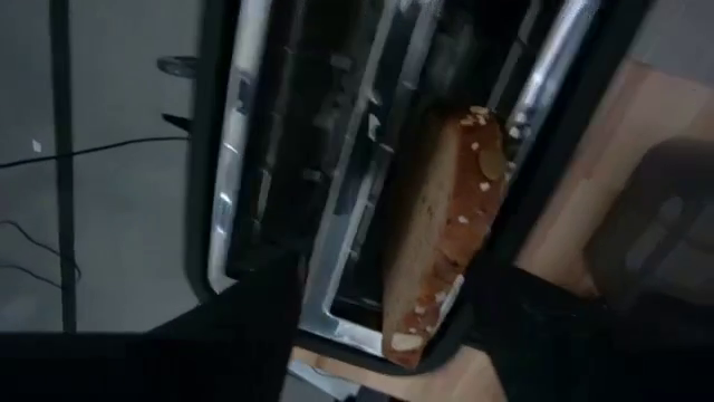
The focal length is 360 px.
The nearer to the camera, of the toast at pixel column 447, row 223 and the point at column 205, row 233, is the toast at pixel column 447, row 223.
The distance separating the point at column 572, row 348 and the toast at pixel column 447, row 223 is roughly 1.6in.
A string stretched from the point at column 523, row 216 to the point at column 674, row 162 would measure 7.5in.
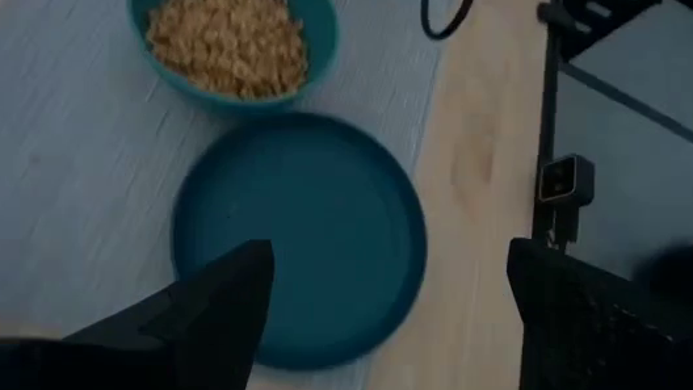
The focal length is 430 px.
The nearer to the camera, of the point at column 393, row 183 and the point at column 151, row 41, is the point at column 151, row 41.
The distance separating the point at column 393, row 183 and the plate at pixel column 298, row 240 is roughly 3.9in.
A string stretched from the point at column 66, row 254 to the point at column 151, row 41 would measure 6.3in.
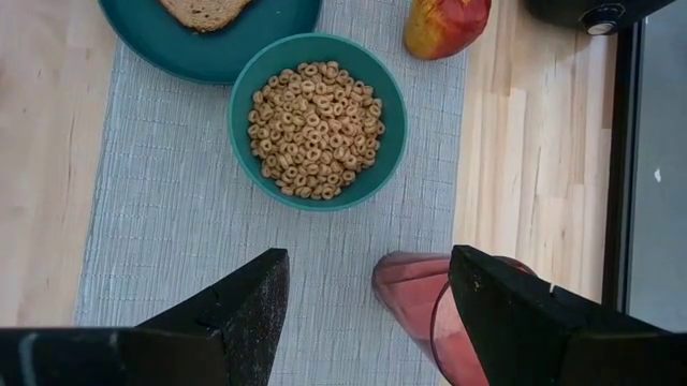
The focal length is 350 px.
The nearer to the camera, of the cup at pixel column 413, row 295 and the teal bowl at pixel column 242, row 98, is the cup.
The distance separating the cup at pixel column 413, row 295 and the teal bowl at pixel column 242, row 98 is roughly 8.2in.
A string stretched from the point at column 100, row 122 to the point at column 648, row 315 would measure 25.5in.
